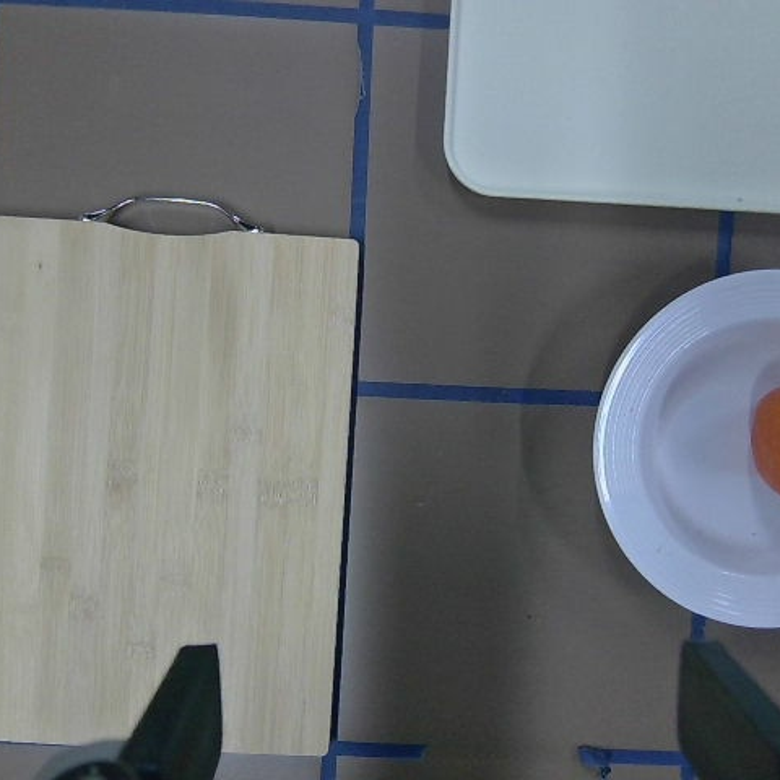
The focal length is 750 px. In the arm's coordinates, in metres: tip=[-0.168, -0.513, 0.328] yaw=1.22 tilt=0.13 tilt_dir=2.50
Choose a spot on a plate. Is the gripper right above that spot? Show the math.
Plate: pixel (743, 553)
Spot straight below the gripper: (389, 487)
Gap right in the picture ~ 0.226 m
Gap up in the picture ~ -0.046 m
Picture right, in the arm's axes = (cos(yaw), sin(yaw)) = (cos(1.22), sin(1.22)) = (0.344, 0.939)
Picture up, in the arm's axes = (-sin(yaw), cos(yaw)) = (-0.939, 0.344)
Move = gap right * picture right + gap up * picture up = 0.226 * (0.344, 0.939) + (-0.046) * (-0.939, 0.344) = (0.121, 0.196) m
Goal = tip + move = (-0.168, -0.513) + (0.121, 0.196) = (-0.047, -0.317) m
Distance to move = sqrt(0.121**2 + 0.196**2) = 0.230 m
Lined up (within 0.02 m)? 0.230 >= 0.02, so no
